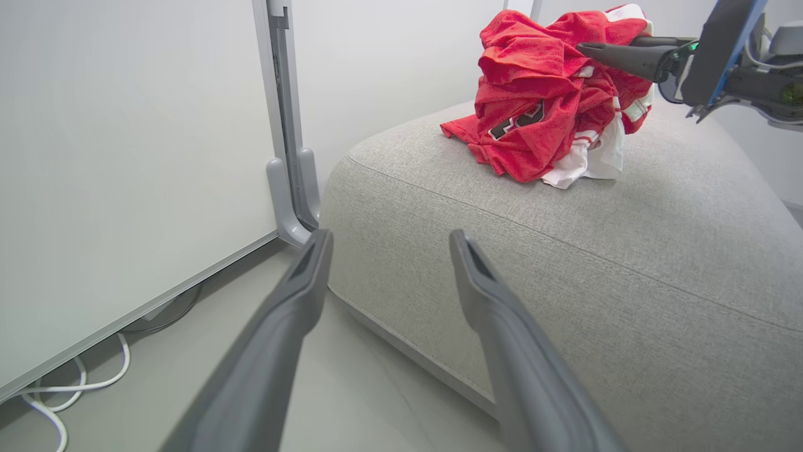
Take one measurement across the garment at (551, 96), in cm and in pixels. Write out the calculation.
Actual span ≈ 17.1 cm
Opposite edges: (476, 97), (651, 95)
Apparent span = √((651 − 476)² + (97 − 95)²) = 175 px
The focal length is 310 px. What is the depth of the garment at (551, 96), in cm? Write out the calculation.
Depth = focal length × actual span / apparent span = 310 × 17.1 / 175 = 30.3 cm
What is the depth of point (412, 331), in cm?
40.4
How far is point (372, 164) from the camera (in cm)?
39.5
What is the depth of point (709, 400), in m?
0.22
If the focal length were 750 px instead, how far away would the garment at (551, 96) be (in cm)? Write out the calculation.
Depth = focal length × actual span / apparent span = 750 × 17.1 / 175 = 73.3 cm
